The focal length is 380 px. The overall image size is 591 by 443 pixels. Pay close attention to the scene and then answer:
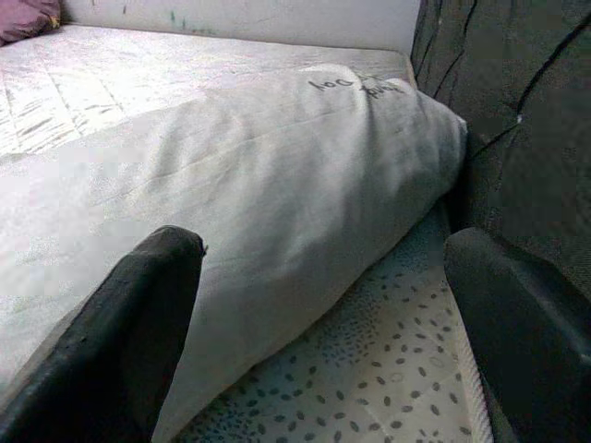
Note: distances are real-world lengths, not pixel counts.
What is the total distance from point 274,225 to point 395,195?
0.477 ft

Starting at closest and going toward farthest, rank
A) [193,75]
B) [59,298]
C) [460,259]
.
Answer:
[460,259], [59,298], [193,75]

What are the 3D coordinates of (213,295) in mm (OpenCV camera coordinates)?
(-48, 48, 226)

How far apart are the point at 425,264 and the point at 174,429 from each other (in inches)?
11.91

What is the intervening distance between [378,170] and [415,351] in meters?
0.17

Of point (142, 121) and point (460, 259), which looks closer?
point (460, 259)

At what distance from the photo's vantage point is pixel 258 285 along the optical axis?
24.7 centimetres

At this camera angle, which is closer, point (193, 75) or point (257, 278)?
point (257, 278)

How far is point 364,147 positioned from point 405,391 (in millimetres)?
212

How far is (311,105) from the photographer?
368 mm

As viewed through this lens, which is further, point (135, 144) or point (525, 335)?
point (135, 144)

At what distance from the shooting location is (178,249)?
8.3 cm

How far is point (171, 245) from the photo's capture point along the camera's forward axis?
83 millimetres

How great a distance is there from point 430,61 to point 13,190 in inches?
30.96

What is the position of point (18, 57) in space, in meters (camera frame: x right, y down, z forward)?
(-0.767, -0.440, 1.054)

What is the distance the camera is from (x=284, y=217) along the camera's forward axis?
27.5 centimetres

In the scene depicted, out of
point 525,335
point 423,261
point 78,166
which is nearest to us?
point 525,335

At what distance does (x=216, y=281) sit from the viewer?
229 mm

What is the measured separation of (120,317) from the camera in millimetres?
62

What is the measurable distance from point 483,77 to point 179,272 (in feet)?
1.54

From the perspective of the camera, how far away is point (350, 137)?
348 millimetres

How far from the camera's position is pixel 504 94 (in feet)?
1.20

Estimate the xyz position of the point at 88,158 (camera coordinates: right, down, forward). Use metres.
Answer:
(-0.157, -0.044, 0.287)
